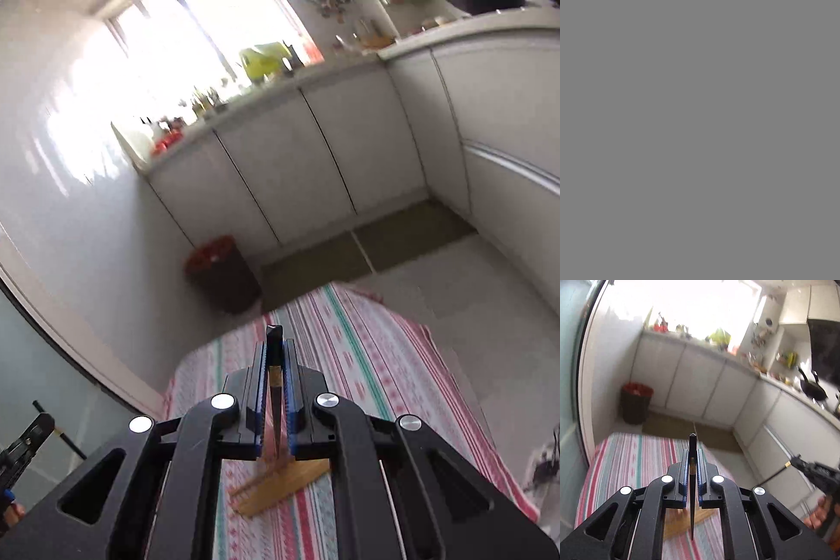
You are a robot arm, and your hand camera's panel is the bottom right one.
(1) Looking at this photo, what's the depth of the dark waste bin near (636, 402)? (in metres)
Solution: Approx. 0.90 m.
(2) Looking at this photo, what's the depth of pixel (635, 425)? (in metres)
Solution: Approx. 0.99 m.
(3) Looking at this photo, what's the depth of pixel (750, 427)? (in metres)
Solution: Approx. 1.21 m.
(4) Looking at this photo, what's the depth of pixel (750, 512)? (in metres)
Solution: Approx. 0.06 m.
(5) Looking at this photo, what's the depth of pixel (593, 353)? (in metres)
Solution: Approx. 0.23 m.
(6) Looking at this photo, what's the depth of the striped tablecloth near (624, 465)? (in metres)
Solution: Approx. 0.41 m.
